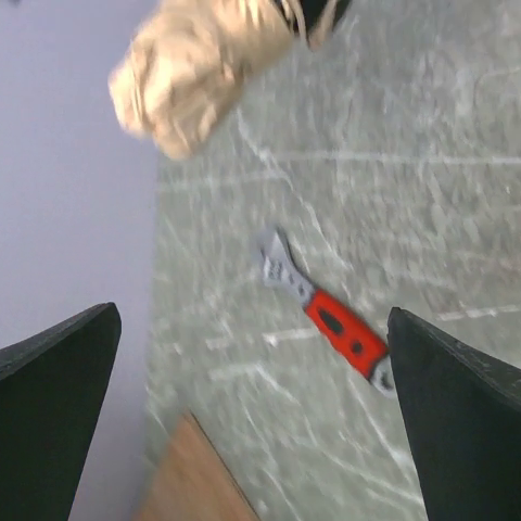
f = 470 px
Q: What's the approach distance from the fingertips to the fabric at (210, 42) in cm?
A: 18.3 cm
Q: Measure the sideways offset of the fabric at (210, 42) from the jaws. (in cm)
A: 3.1 cm left
